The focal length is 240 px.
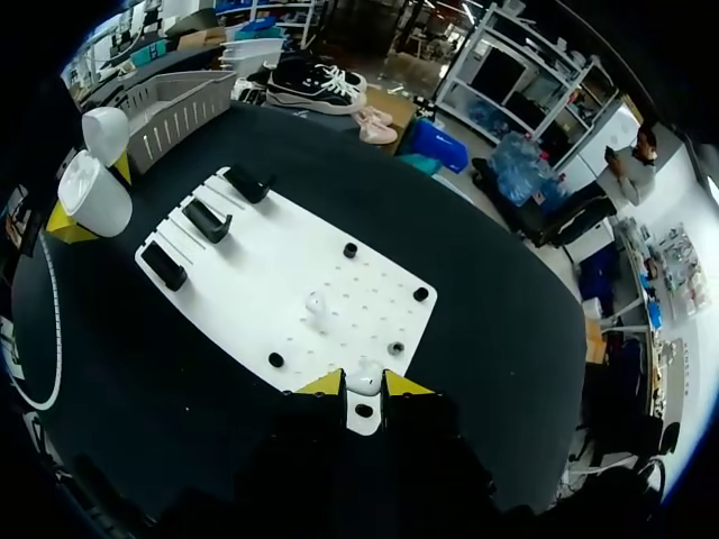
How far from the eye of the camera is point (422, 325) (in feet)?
0.725

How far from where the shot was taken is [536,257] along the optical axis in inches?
13.51

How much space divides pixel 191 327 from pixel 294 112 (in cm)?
62.5

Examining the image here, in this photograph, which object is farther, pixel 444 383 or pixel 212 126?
pixel 212 126

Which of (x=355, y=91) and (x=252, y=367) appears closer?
(x=252, y=367)

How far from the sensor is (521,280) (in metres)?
0.303

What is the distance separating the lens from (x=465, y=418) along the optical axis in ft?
0.656

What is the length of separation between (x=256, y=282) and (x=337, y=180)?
0.165 metres

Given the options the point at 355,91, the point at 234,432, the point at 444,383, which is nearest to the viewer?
the point at 234,432

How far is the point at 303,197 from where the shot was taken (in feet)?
0.834

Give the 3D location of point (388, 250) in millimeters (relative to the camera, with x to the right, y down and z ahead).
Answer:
(26, -33, 253)

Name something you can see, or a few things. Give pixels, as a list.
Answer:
- small white earbud (364,374)

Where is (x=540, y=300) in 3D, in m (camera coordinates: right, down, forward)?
(0.282, 0.030, 0.302)

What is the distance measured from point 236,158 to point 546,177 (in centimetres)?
180.4

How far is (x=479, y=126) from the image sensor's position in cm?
216.8

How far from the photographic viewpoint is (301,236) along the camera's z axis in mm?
225

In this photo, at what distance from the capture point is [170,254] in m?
0.179

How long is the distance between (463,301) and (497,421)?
0.151m
